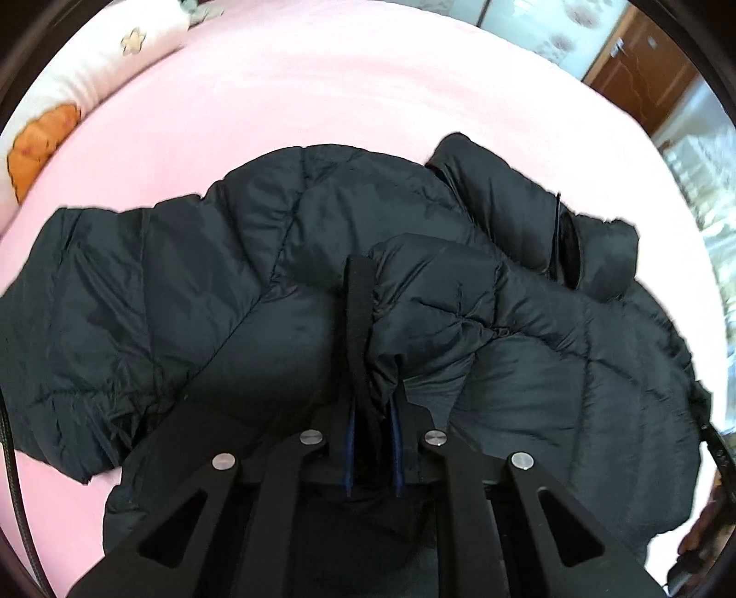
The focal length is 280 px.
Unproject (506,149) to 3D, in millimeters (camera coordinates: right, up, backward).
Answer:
(163, 192, -269)

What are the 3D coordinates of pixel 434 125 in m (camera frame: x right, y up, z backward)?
(0.072, 0.206, -0.261)

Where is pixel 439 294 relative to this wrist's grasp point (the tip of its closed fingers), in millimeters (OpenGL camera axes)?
(35, 44, -5)

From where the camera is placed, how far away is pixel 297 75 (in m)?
0.274

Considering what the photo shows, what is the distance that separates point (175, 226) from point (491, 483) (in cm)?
20.9

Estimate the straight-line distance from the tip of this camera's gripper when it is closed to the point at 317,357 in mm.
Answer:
28

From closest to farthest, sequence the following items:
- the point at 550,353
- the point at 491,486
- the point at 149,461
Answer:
the point at 491,486
the point at 149,461
the point at 550,353

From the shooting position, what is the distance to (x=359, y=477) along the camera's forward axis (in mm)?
101

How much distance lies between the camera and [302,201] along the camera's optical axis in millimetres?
154

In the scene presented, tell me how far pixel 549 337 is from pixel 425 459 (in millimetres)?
119

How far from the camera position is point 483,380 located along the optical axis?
5.21 inches

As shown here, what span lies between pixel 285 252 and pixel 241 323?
45 millimetres

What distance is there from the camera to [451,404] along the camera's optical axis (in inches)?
5.01

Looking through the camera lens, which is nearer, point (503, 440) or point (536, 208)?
point (503, 440)

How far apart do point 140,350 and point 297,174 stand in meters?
0.142

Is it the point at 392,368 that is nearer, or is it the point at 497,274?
the point at 392,368

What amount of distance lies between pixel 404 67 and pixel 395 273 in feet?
1.324

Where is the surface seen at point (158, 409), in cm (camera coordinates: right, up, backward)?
(-11.4, -5.3, -11.9)

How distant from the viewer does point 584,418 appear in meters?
0.127

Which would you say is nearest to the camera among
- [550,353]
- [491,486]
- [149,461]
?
[491,486]

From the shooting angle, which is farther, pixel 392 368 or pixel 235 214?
pixel 235 214

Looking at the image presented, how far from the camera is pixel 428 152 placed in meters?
0.240

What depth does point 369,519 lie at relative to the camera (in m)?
0.097

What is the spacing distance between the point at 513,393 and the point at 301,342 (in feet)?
0.361

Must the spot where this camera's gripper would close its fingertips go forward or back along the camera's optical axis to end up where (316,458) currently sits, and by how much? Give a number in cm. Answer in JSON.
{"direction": "back", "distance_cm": 5.8}

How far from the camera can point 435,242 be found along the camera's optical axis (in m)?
0.148

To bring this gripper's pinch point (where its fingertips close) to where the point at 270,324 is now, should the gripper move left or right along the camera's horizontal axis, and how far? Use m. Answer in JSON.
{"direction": "left", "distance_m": 0.049}
